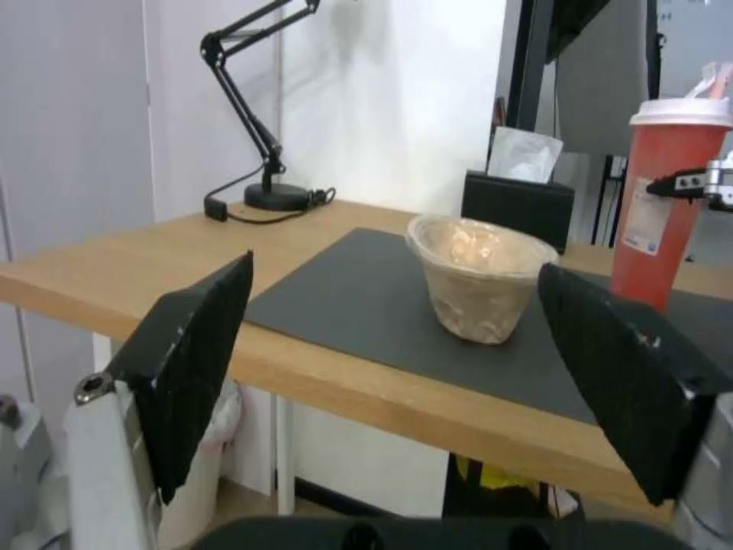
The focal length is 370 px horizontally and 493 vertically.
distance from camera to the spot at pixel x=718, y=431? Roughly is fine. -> 68 millimetres
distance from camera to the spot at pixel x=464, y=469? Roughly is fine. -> 1207 millimetres
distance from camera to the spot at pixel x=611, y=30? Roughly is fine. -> 1551 millimetres
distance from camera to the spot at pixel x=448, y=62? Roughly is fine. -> 838 millimetres
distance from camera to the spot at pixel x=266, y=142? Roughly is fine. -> 803 millimetres
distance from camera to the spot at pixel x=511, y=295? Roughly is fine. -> 311 millimetres
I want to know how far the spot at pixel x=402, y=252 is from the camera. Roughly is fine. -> 590 millimetres
